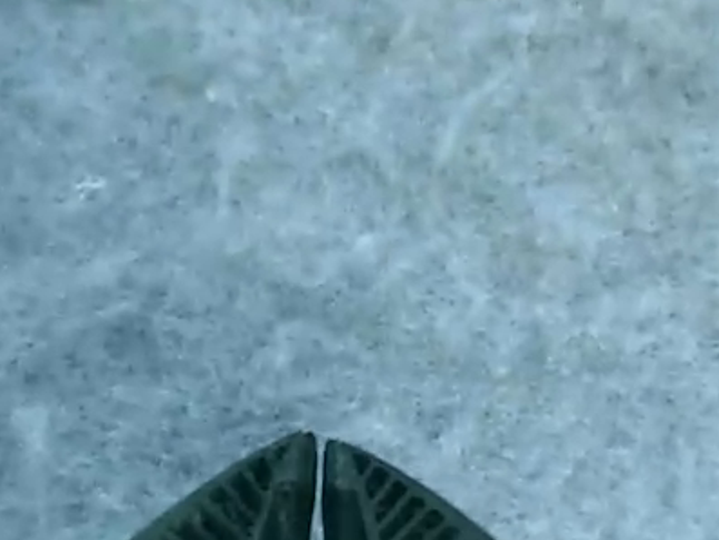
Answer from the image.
the point at x=191, y=520 or the point at x=674, y=67 in front: The point at x=191, y=520
sensor-to-point at x=210, y=287 distance: 0.139 m
measured distance the point at x=674, y=67 to the point at x=191, y=520: 0.111 m
Euclidean distance the point at x=611, y=446 to the point at x=372, y=51: 0.079 m
the point at x=459, y=73 distance to camera: 0.145 m
